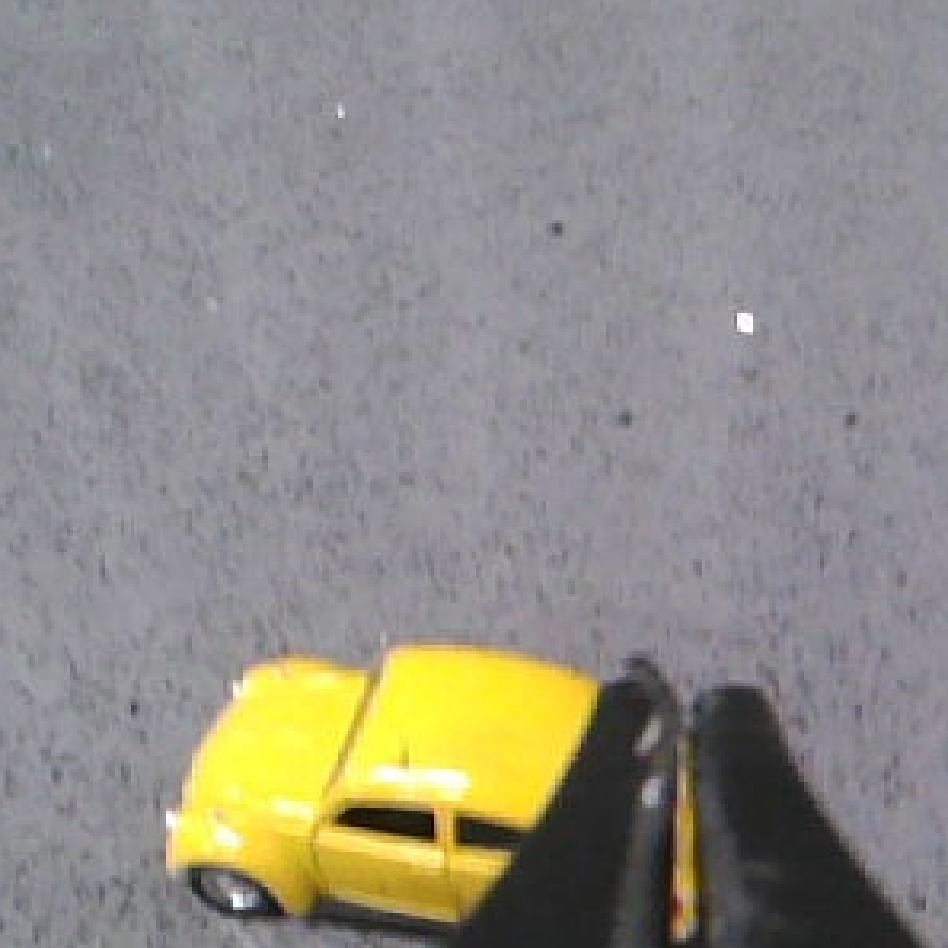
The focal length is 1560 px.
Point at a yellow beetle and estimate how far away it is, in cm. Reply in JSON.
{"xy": [352, 790], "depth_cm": 28.5}
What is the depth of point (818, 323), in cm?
44.4
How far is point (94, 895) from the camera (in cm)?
30.8
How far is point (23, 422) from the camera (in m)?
0.415
